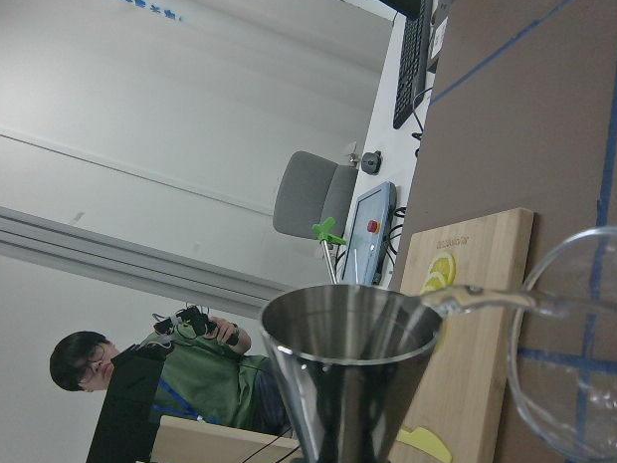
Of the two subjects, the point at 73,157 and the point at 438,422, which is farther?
the point at 73,157

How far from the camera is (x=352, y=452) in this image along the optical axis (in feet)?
0.504

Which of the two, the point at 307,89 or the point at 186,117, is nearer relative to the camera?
the point at 186,117

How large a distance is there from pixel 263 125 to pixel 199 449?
6.437 ft

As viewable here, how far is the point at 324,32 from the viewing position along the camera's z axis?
8.025ft

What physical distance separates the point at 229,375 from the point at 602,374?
4.943 feet

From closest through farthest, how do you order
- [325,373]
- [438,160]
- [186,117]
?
[325,373], [438,160], [186,117]

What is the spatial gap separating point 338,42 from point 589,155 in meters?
2.276

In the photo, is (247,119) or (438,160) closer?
(438,160)

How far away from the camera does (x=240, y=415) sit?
5.248 feet

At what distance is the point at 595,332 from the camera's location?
35.4 centimetres

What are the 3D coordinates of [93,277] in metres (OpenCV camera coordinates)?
(-0.294, 0.063, 0.631)

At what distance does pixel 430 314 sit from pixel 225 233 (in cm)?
249.5

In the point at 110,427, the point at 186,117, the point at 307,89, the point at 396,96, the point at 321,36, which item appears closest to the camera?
the point at 110,427

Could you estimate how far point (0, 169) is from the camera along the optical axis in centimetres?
239.6

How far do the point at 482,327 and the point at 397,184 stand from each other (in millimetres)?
707

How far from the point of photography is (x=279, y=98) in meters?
2.812

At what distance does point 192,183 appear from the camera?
8.567 feet

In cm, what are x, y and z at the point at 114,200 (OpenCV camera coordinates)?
(-104.5, -16.6, 250.2)

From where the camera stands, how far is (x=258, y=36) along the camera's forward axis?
2485mm

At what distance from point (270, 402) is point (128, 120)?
180.3 cm

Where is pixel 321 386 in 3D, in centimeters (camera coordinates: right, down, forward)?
(0.4, 5.1, 15.0)

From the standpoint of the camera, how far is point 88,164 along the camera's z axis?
2.496 meters
